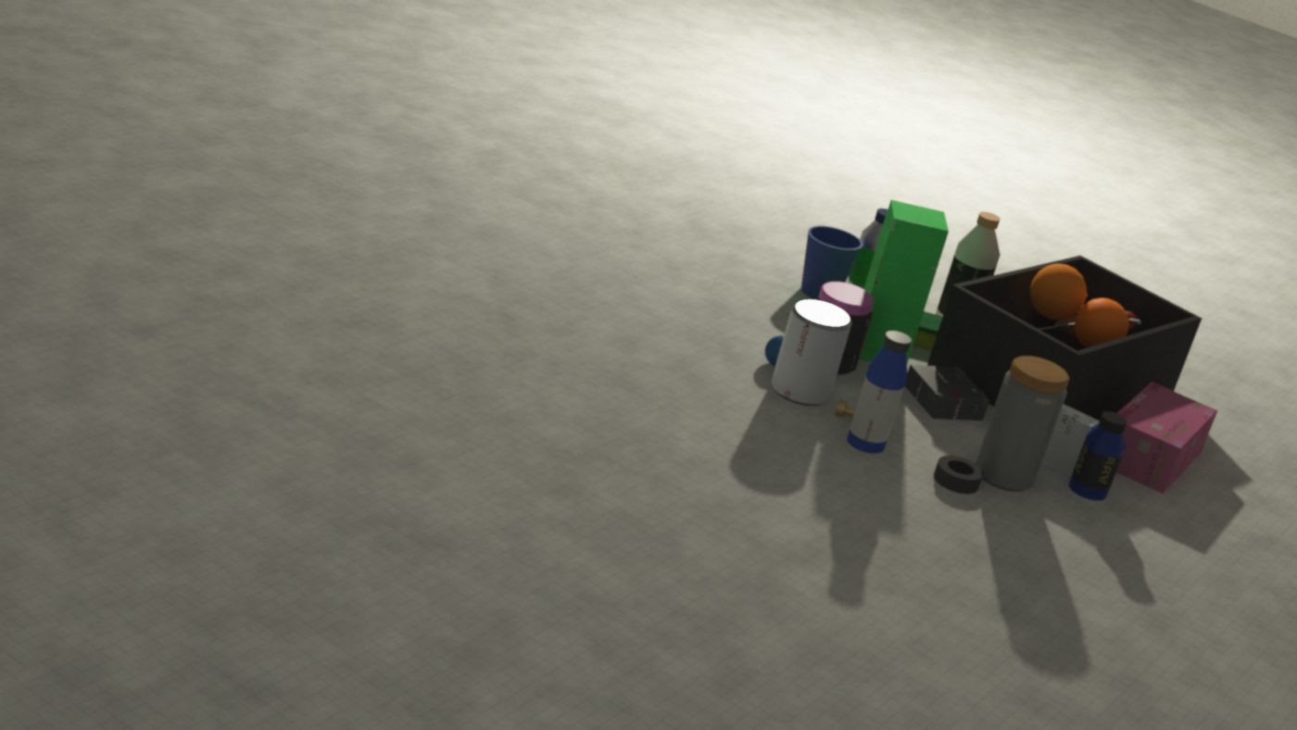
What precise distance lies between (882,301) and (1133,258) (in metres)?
0.787

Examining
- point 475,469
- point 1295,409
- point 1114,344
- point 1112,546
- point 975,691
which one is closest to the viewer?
point 975,691

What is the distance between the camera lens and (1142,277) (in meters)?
2.952

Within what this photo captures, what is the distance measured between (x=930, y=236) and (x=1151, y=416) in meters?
0.350

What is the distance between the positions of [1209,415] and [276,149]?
1.306m

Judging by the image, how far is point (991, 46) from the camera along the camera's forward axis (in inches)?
158.84

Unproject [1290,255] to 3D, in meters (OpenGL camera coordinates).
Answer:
(1.094, 0.187, -3.213)

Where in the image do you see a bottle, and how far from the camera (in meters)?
(880, 395), 2.173 meters

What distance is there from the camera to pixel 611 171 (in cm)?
285.0

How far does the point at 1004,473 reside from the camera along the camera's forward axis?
2.184 meters

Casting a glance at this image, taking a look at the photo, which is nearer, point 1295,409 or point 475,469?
point 475,469

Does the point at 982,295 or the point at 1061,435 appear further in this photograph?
the point at 982,295

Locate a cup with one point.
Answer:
[827, 258]

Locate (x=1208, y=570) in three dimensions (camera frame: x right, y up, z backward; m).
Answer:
(0.634, -0.232, -2.133)

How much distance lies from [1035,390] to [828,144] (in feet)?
3.747

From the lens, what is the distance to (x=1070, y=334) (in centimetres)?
247.1

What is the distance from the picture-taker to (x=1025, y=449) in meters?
2.168

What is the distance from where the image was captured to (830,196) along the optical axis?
296.6cm

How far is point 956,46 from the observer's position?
13.021 feet
